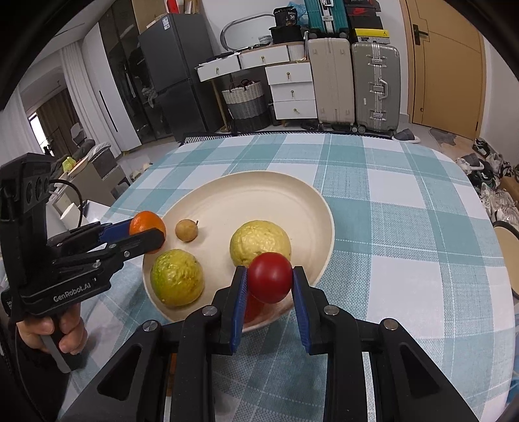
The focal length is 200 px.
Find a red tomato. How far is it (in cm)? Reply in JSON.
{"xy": [269, 273], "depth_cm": 10.9}
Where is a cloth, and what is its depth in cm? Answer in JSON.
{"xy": [417, 255], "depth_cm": 15.3}
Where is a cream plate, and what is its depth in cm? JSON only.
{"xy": [229, 201], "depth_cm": 25.0}
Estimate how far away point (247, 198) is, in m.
0.246
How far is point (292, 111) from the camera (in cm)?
141.7
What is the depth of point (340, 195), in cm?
23.0
